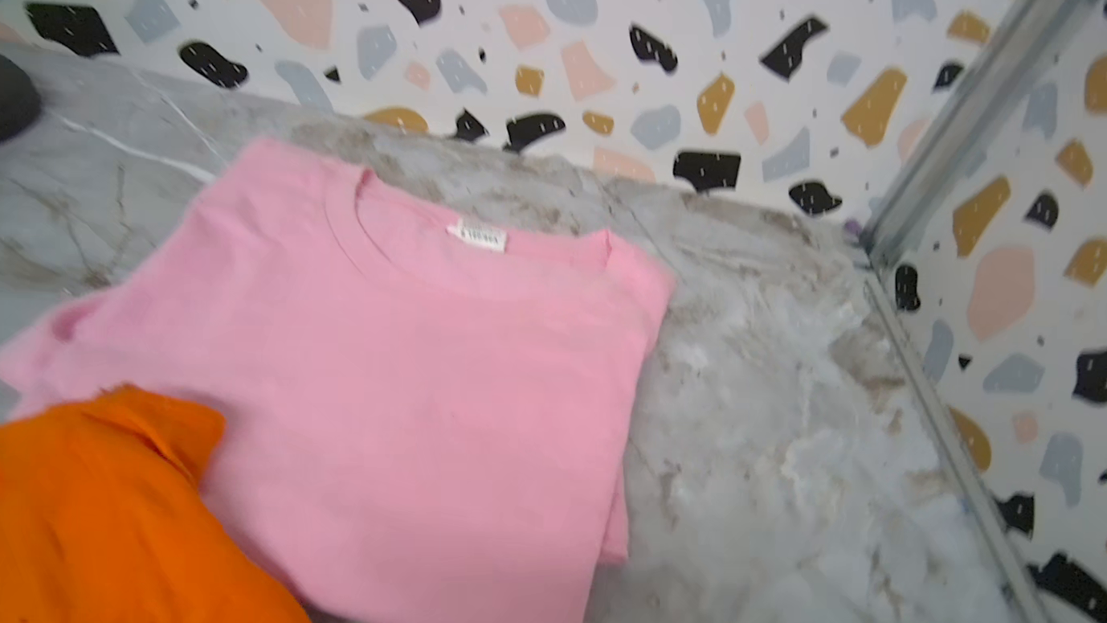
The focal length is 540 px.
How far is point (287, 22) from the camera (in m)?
0.40
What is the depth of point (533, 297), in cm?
31.3
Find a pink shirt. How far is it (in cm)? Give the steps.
Position in the image: (398, 416)
Edge pixels: (86, 298), (622, 472)
Span in pixels = √((622 − 86)² + (472 − 298)²) = 564 px
Physical span ≈ 25.6 cm
Depth = focal length × physical span ÷ span in pixels = 540 × 25.6 ÷ 564 = 24.5 cm
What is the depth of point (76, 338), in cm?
23.1
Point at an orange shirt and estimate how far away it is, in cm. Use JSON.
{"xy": [9, 600], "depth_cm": 16.8}
